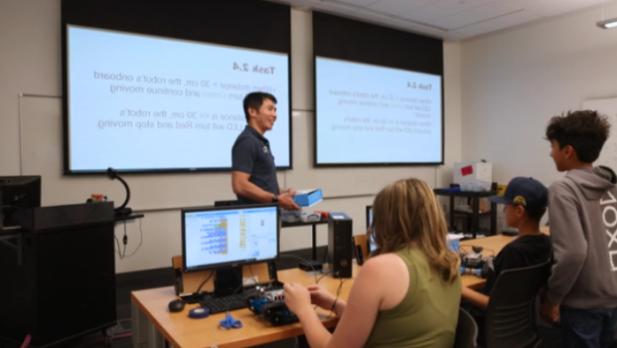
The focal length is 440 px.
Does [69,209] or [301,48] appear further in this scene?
[301,48]

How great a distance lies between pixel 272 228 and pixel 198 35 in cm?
309

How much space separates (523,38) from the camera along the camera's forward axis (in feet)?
19.7

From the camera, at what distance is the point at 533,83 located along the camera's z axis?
19.5 feet

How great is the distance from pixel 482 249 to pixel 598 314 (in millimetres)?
949

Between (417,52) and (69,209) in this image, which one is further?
(417,52)

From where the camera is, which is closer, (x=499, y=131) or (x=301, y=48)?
(x=301, y=48)

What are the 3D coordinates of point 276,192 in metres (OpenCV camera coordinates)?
(-0.22, 0.12, 2.95)

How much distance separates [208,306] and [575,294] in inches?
61.7

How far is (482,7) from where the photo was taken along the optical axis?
205 inches

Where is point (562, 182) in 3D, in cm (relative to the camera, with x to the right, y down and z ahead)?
(110, 4, 191)

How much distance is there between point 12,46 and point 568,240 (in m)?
4.25

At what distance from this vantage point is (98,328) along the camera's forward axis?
2828 mm

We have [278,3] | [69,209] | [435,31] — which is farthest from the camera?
[435,31]

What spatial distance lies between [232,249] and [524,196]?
4.41 ft

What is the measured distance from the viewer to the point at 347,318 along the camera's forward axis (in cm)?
127

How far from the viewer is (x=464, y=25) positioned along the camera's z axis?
5.89 metres

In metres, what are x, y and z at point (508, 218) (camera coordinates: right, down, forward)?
(0.95, 0.21, 2.08)

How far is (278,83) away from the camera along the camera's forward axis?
501 centimetres

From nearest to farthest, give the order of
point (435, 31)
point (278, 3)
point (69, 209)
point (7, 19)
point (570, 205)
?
1. point (570, 205)
2. point (69, 209)
3. point (7, 19)
4. point (278, 3)
5. point (435, 31)

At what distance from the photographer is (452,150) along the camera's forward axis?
6871mm

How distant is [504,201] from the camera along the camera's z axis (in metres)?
2.07

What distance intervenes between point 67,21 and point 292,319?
11.6 feet
